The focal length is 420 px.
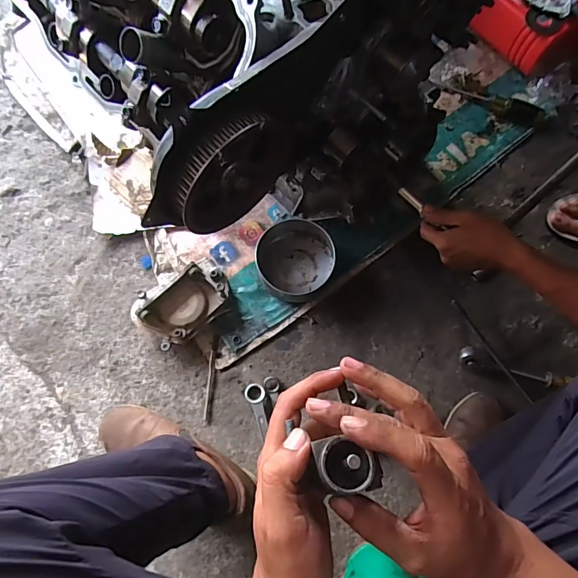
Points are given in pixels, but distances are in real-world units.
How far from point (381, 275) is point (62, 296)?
0.606 metres

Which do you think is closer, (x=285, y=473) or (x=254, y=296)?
(x=285, y=473)

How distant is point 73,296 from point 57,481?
1.631 feet

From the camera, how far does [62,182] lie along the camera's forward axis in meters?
0.850

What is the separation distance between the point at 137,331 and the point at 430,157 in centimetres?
66.6

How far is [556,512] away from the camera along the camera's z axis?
0.349 metres

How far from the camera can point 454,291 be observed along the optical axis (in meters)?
0.788

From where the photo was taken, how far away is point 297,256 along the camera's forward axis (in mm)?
808

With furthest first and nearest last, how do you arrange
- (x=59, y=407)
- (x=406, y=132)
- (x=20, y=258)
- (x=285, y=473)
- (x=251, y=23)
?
(x=20, y=258)
(x=59, y=407)
(x=406, y=132)
(x=251, y=23)
(x=285, y=473)

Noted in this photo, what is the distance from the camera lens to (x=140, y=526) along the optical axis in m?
0.402

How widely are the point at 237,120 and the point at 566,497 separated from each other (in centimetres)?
41.4

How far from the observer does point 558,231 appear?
77.2 centimetres

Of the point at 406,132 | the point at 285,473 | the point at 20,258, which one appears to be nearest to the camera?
the point at 285,473

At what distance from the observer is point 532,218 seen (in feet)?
2.611

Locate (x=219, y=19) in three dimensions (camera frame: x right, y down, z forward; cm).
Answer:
(-5.7, -22.2, 34.3)

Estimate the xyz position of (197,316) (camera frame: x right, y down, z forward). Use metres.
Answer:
(-0.161, 0.049, 0.732)

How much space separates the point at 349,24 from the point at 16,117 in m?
0.808

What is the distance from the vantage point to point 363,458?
0.249 m

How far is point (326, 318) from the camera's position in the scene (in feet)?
2.522

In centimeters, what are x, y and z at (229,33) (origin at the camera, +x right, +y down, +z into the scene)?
(-5.1, -21.9, 35.6)

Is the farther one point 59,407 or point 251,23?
point 59,407

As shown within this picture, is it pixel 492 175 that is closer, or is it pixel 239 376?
pixel 239 376

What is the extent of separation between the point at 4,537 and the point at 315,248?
642 millimetres
